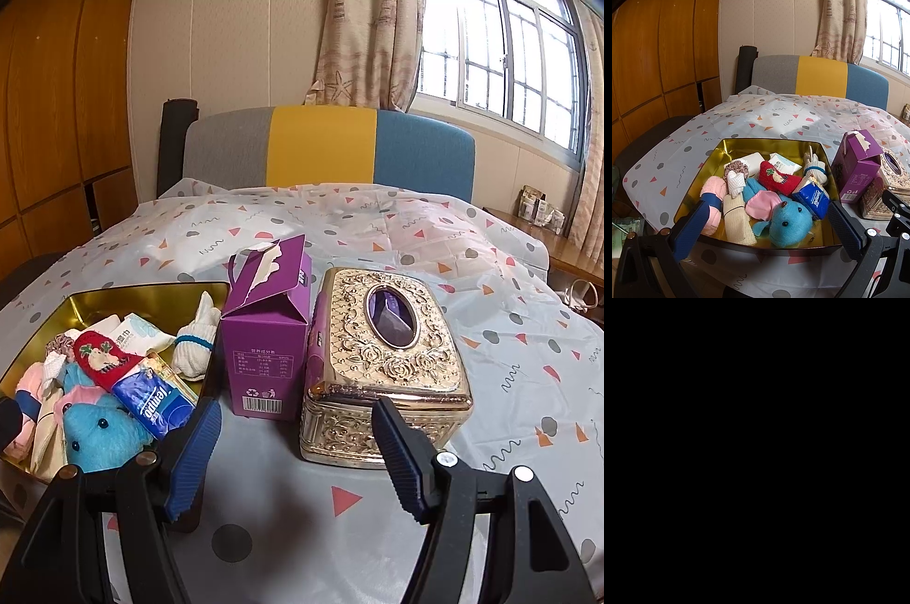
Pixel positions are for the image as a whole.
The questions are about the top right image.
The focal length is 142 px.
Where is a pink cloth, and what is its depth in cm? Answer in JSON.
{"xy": [762, 203], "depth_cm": 22.8}
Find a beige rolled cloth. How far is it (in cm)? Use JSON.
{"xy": [736, 219], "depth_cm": 21.7}
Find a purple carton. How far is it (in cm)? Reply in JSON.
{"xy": [855, 166], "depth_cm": 21.3}
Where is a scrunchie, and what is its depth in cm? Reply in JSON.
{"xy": [736, 166], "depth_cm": 28.0}
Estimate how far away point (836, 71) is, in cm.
80.0
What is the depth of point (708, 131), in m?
0.534
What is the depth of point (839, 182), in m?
0.266
